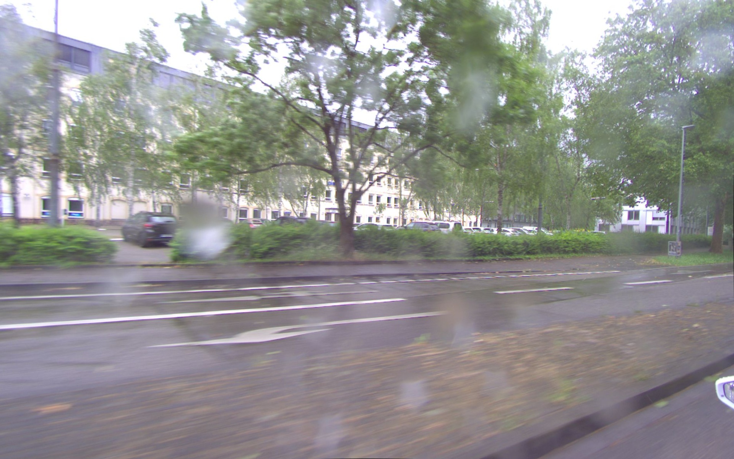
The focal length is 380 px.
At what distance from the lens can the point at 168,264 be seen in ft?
38.1

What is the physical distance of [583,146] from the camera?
27.9m

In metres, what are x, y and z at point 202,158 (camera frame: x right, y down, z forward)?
(-5.93, -2.50, 13.30)

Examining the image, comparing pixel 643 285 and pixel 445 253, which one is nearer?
pixel 643 285

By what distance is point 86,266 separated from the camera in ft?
34.6

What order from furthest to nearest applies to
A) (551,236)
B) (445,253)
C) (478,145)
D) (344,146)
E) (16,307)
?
(551,236)
(445,253)
(344,146)
(478,145)
(16,307)

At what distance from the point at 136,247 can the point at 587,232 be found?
27319 millimetres

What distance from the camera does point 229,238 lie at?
13.0 metres

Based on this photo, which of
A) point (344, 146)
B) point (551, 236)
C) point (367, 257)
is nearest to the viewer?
point (367, 257)

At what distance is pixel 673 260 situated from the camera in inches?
833

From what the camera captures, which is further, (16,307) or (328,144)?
(328,144)

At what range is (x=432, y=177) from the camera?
54.3 ft

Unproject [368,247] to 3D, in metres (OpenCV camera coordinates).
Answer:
(-0.06, 0.64, 16.57)

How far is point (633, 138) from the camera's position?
29.7 meters

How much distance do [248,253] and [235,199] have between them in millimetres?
31531

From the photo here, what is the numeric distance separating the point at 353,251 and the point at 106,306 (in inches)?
329

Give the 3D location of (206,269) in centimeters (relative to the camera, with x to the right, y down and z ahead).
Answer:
(-480, 106, 1107)

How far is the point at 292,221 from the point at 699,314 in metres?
11.7

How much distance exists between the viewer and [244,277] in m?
11.0

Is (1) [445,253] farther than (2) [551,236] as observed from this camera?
No

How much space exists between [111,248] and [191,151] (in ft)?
12.3

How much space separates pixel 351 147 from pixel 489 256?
904 cm

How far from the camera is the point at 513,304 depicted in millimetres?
7360
